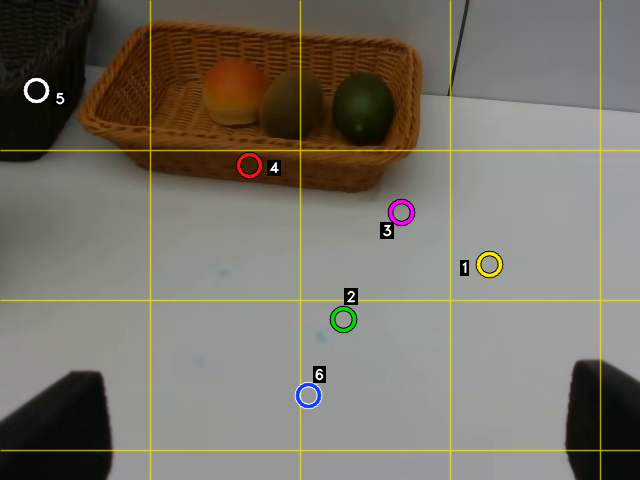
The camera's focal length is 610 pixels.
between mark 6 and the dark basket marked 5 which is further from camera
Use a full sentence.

As for mark 6 and the dark basket marked 5, the farther away is the dark basket marked 5.

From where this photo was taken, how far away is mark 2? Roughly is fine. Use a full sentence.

Looking through the camera, mark 2 is about 475 millimeters away.

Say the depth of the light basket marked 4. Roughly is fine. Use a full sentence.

The light basket marked 4 lies at roughly 550 millimeters from the camera.

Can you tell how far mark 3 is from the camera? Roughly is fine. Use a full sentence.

Measured from the camera, mark 3 is 560 millimeters away.

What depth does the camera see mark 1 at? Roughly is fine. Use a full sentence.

The camera is separated from mark 1 by 519 millimeters.

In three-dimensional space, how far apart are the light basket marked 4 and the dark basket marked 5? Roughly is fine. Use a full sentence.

Between the light basket marked 4 and the dark basket marked 5, the distance is 199 millimeters.

